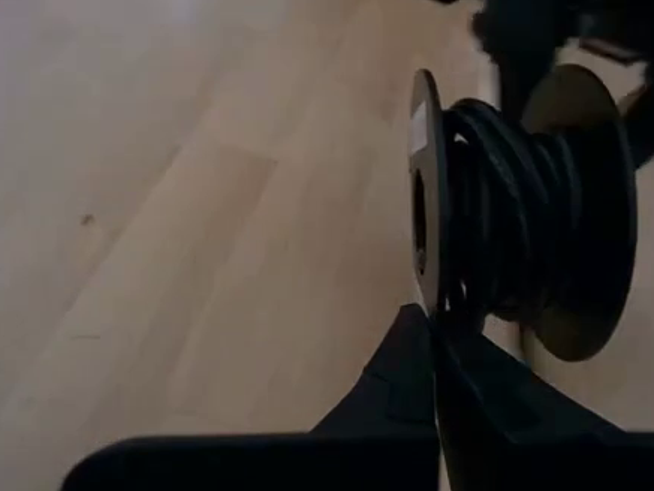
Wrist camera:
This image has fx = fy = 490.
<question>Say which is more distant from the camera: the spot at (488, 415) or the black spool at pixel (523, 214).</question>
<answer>black spool at pixel (523, 214)</answer>
